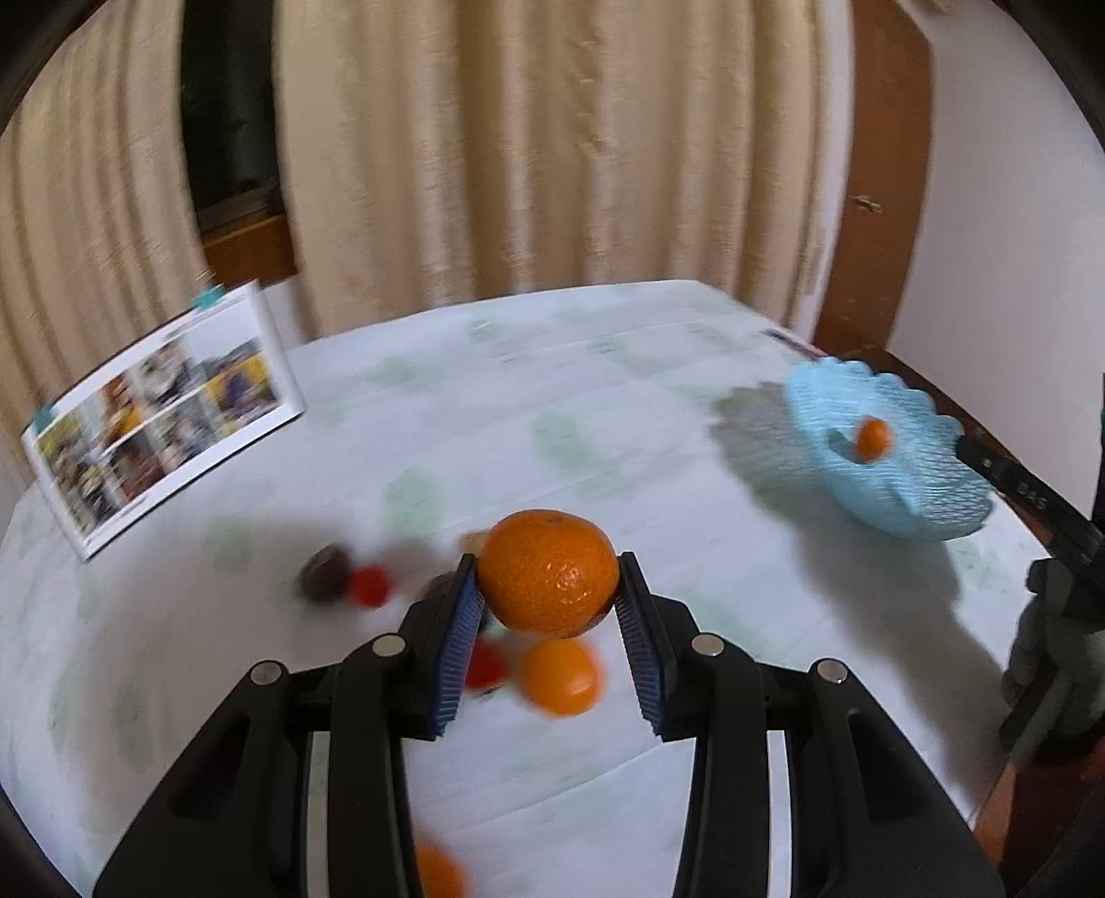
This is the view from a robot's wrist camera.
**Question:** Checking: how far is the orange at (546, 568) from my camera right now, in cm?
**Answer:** 10.0

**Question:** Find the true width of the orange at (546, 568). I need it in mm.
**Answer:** 36

